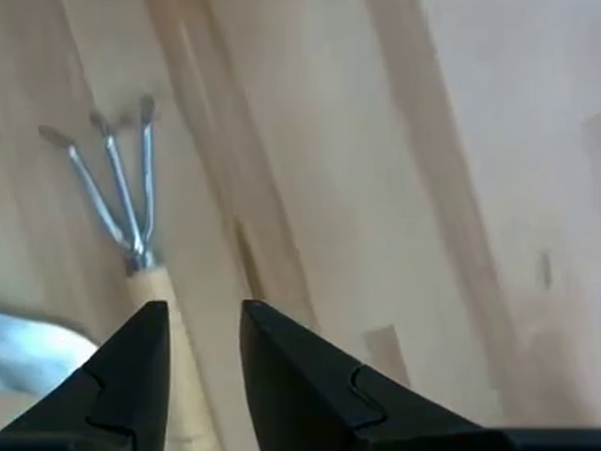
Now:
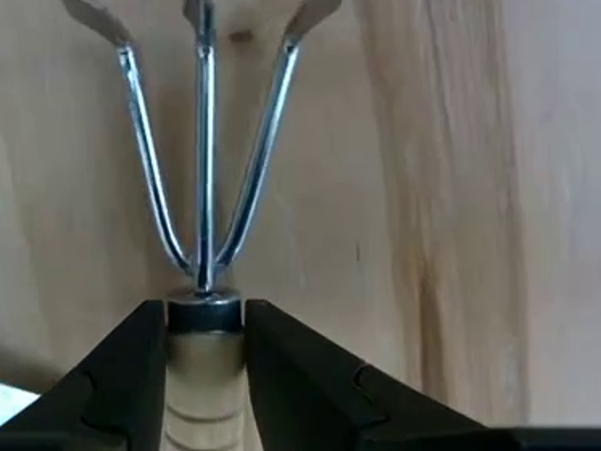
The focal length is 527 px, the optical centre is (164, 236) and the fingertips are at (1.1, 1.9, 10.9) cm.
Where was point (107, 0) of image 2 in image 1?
[59, 127]
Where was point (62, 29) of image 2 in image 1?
[39, 142]
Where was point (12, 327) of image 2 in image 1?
[24, 289]
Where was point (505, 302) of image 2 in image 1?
[282, 240]
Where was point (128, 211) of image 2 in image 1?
[81, 218]
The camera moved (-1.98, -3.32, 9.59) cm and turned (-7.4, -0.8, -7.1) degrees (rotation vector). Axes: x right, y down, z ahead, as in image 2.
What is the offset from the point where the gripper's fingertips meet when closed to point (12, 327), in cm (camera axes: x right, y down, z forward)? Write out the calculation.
Same point in image 1: (24, 289)
Lens distortion: small
Corrected for the turn = (24, 289) rotated by (7.4, 0.8, 7.1) degrees = (31, 204)
Parallax in y = 204 - 327 = -123 px
Pixels from centre = 204 - 236 = -32 px
Depth = (focal length * move down - pixels from centre * move ahead) / parallax = (527 * (-3.32) - (-32) * 9.59) / (-123) = (-1749.64 - (-306.88)) / (-123) = -1442.76 / (-123) = 11.7 cm
Right of the camera = (x - centre x) * depth / focal length = (12 - 164) * 11.7 / 527 = -3.4 cm
Down from the camera = (y - centre y) * depth / focal length = (327 - 236) * 11.7 / 527 = 2.0 cm
From the fingertips = (right, down, depth) - fingertips = (-3.4, 2.0, 11.7) - (1.1, 1.9, 10.9) = (-4.5, 0.1, 0.8) cm
Between the fingers? maybe
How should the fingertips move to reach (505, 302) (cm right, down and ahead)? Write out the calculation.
Same point in image 1: (282, 240)
Lens distortion: small
Corrected for the turn = (282, 240) rotated by (7.4, 0.8, 7.1) degrees = (293, 187)
Parallax in x = 293 - 505 = -212 px
Pixels from centre = 293 - 164 = 129 px
Depth = (focal length * move right - pixels from centre * move ahead) / parallax = (527 * (-1.98) - 129 * 9.59) / (-212) = (-1043.46 - 1237.11) / (-212) = -2280.57 / (-212) = 10.8 cm
Right of the camera = (x - centre x) * depth / focal length = (505 - 164) * 10.8 / 527 = 7.0 cm
Down from the camera = (y - centre y) * depth / focal length = (302 - 236) * 10.8 / 527 = 1.4 cm
From the fingertips = (right, down, depth) - fingertips = (7.0, 1.4, 10.8) - (1.1, 1.9, 10.9) = (5.9, -0.5, -0.1) cm
Between the fingers? no
